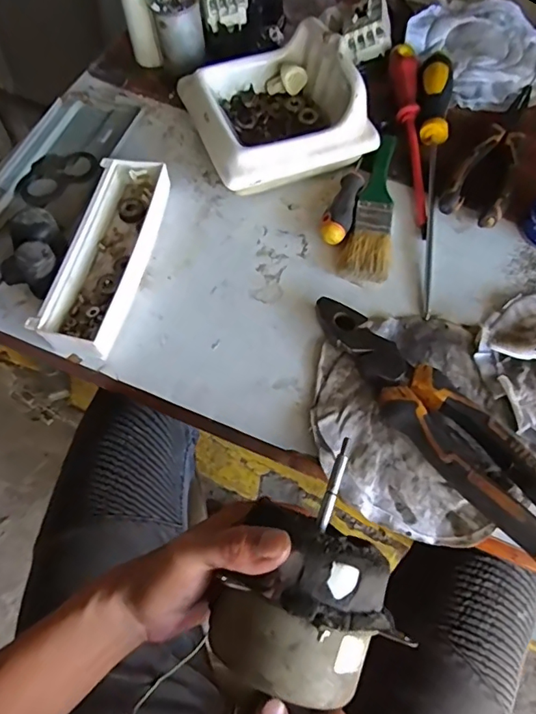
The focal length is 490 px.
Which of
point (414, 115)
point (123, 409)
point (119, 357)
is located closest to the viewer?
point (119, 357)

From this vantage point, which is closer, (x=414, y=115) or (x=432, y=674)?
(x=432, y=674)

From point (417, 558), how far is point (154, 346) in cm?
33.6

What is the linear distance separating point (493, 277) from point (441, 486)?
0.192m

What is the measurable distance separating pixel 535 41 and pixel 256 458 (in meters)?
0.866

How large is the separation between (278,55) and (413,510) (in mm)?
436

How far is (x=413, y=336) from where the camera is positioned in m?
0.391

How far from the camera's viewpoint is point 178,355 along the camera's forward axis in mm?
392

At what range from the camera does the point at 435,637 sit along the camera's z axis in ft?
1.423

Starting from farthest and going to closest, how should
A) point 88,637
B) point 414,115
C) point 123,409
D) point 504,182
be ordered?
point 123,409, point 414,115, point 504,182, point 88,637

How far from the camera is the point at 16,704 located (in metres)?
0.307

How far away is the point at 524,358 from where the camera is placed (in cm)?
36.4

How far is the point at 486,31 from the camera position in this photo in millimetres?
534

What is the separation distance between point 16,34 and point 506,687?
1.378 meters

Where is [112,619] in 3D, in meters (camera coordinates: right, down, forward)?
(-0.102, 0.172, 0.322)

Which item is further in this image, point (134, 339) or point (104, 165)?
point (104, 165)

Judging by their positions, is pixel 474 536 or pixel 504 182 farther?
pixel 504 182

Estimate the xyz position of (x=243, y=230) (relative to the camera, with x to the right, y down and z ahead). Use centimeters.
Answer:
(-2.2, -11.6, 45.1)

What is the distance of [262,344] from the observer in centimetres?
39.7

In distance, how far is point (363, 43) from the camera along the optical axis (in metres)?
0.523

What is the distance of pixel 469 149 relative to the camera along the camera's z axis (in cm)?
46.0

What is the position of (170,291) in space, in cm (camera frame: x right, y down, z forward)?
(-8.4, -5.6, 42.1)

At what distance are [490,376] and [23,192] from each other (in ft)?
1.480
